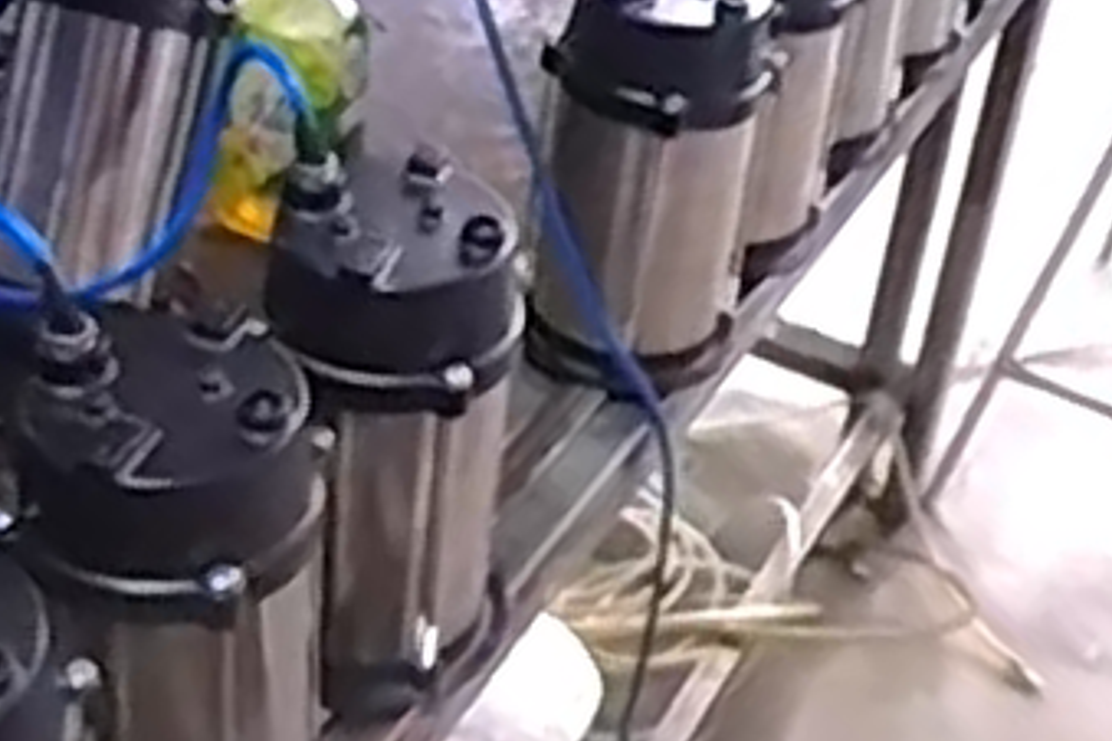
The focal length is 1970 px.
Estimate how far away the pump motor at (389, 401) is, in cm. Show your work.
Edge pixels: (329, 157), (397, 716)
True size ≈ 27.4 cm
Size in the image = sqrt((397 - 329)^2 + (716 - 157)^2) = 563 px
Depth = focal length * true size / size in the image = 1970 * 27.4 / 563 = 95.9 cm
